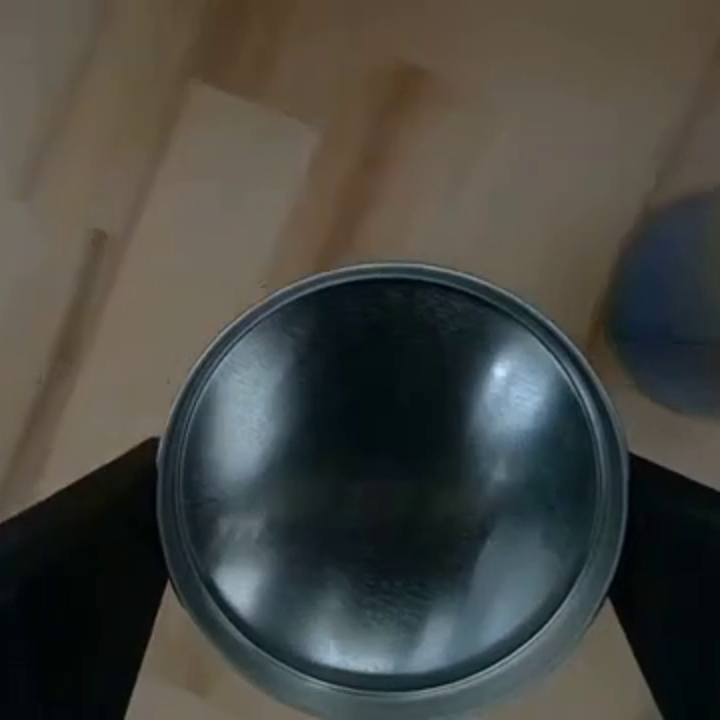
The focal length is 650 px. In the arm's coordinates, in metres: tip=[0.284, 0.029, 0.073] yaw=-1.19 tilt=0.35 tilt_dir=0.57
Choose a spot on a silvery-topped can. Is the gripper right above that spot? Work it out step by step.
Silvery-topped can: pixel (393, 481)
Going straight down, the gripper lands at: (394, 478)
Offset right in the picture ≈ -0.001 m
Offset up in the picture ≈ 0.004 m
Picture right, in the arm's axes = (cos(yaw), sin(yaw)) = (cos(-1.19), sin(-1.19)) = (0.372, -0.928)
Picture up, in the arm's axes = (-sin(yaw), cos(yaw)) = (0.928, 0.372)
Move = offset right * picture right + offset up * picture up = -0.001 * (0.372, -0.928) + 0.004 * (0.928, 0.372) = (0.003, 0.002) m
New position = tip + move = (0.284, 0.029) + (0.003, 0.002) = (0.287, 0.031) m
Length of the move = sqrt(0.003^2 + 0.002^2) = 0.004 m
Lined up (within 0.02 m)? 0.004 < 0.02, so yes
